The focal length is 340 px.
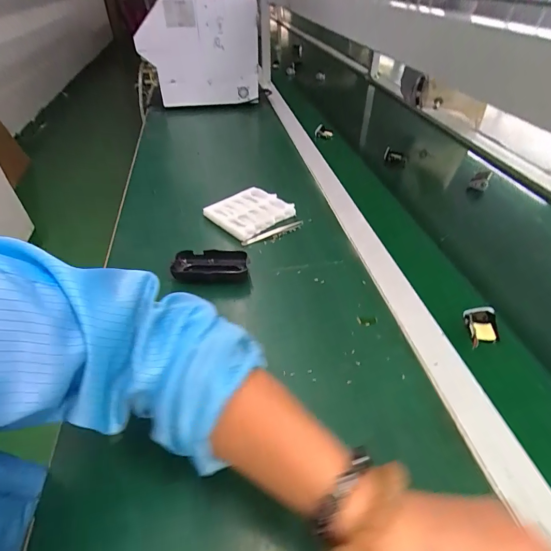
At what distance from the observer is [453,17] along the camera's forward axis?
933mm

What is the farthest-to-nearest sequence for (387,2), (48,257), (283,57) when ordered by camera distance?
(283,57) > (387,2) > (48,257)

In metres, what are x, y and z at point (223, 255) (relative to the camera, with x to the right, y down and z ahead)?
(-0.077, -0.031, 0.515)

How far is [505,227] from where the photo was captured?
1.983 ft

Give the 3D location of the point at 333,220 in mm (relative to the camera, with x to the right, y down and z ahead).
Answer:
(101, -95, 593)

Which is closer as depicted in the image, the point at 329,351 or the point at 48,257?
the point at 48,257

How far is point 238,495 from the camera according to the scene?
31.8cm

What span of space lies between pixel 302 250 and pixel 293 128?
78.8 cm

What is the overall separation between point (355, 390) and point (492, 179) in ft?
1.931

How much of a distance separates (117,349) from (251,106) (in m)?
1.010

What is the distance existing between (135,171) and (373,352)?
981 mm

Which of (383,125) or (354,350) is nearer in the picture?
(354,350)

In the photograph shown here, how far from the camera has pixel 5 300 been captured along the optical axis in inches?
7.17

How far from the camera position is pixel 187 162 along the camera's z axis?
39.86 inches

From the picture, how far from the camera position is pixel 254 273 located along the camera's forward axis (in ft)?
1.682

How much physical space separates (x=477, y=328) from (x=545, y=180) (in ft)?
1.633

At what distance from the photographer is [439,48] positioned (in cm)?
101.0

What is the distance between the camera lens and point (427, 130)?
39.53 inches

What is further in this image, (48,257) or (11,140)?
(11,140)

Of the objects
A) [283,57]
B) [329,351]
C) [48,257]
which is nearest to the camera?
[48,257]

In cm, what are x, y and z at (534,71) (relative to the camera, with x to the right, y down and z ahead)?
(80.9, -63.6, 107.2)

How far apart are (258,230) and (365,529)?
0.463 m

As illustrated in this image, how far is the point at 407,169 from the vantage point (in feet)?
3.556
